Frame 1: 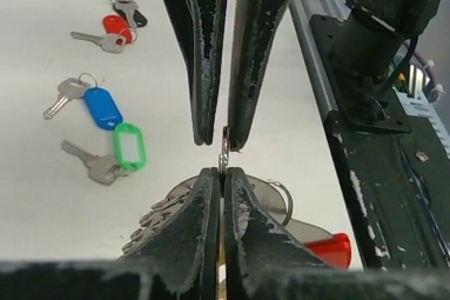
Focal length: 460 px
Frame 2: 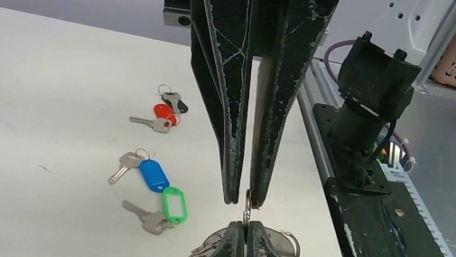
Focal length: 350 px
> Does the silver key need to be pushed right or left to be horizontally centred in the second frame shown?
right
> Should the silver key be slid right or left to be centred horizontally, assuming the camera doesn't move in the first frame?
right
